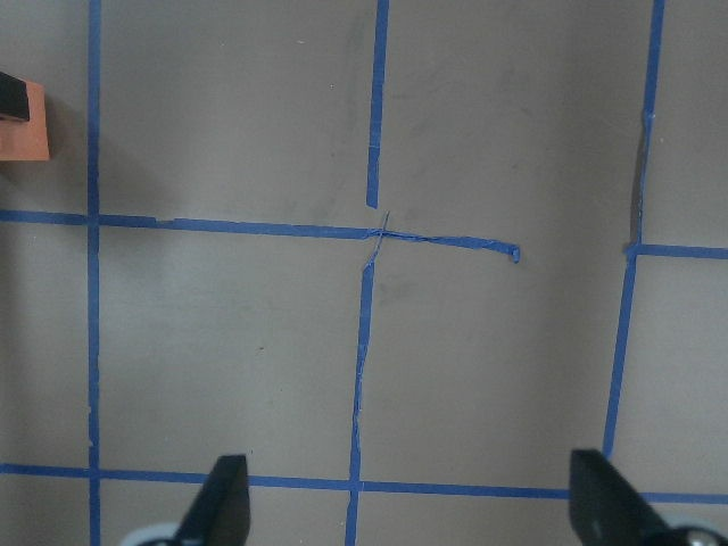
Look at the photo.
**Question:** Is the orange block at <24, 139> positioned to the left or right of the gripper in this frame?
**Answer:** Left, as far as I can tell.

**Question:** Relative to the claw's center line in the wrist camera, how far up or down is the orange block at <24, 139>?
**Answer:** Roughly 14 centimetres up.

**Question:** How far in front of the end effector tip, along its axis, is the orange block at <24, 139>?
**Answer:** Approximately 27 centimetres.

